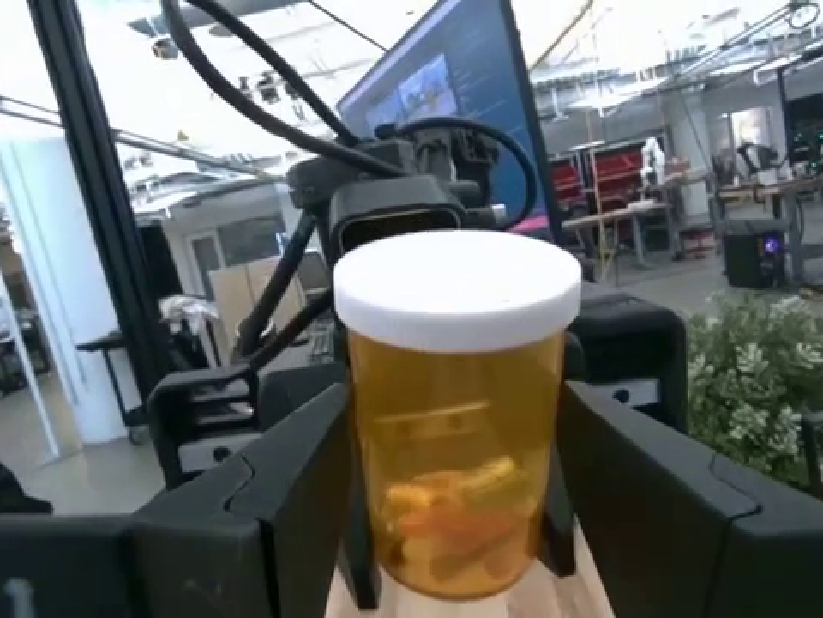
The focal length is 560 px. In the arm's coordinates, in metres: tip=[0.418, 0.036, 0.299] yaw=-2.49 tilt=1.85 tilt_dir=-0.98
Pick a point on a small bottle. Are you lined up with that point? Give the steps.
Small bottle: pixel (455, 299)
Where the gripper would land, going straight down: (458, 406)
Offset right in the image ≈ 0.003 m
Offset up in the image ≈ -0.016 m (measured parallel to the ground, though from here the point appears above the landing spot)
Image right, in the arm's axes = (cos(yaw), sin(yaw)) = (cos(-2.49), sin(-2.49)) = (-0.795, -0.606)
Image up, in the arm's axes = (-sin(yaw), cos(yaw)) = (0.606, -0.795)
Move = offset right × image right + offset up × image up = 0.003 × (-0.795, -0.606) + (-0.016) × (0.606, -0.795) = (-0.012, 0.011) m
Target = tip + move = (0.418, 0.036) + (-0.012, 0.011) = (0.406, 0.047) m
Distance to move = √((-0.012)² + 0.011²) = 0.016 m
Lined up (within 0.02 m)? 0.016 < 0.02, so yes
